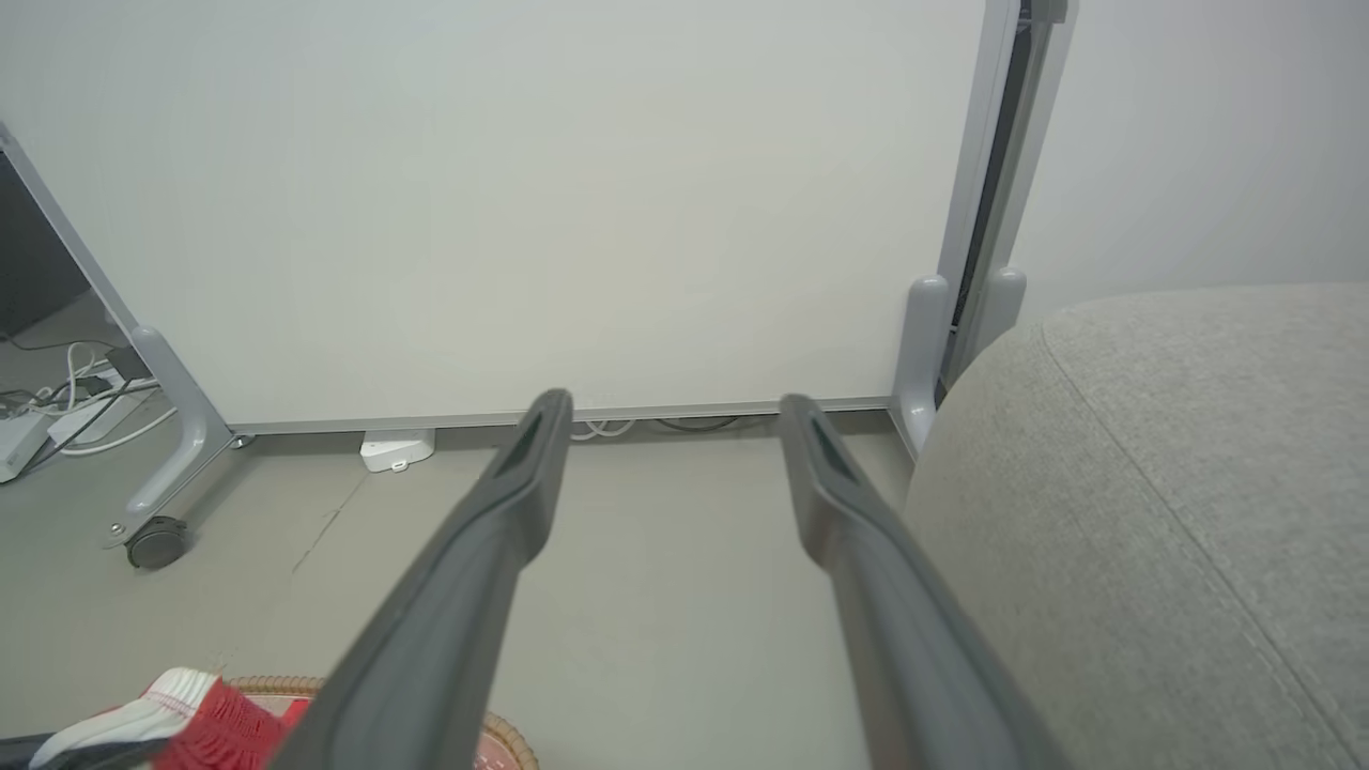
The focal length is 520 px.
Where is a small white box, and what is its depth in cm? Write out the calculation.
Location: (391, 447)
Endpoints: (360, 452), (433, 449)
Apparent size = sqrt((433 - 360)^2 + (452 - 449)^2) = 73 px
Real size: about 9.7 cm
Depth = focal length * real size / apparent size = 520 * 9.7 / 73 = 69.1 cm
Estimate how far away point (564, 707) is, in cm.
46.4
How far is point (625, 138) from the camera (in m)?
0.486
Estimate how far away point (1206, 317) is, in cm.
25.9
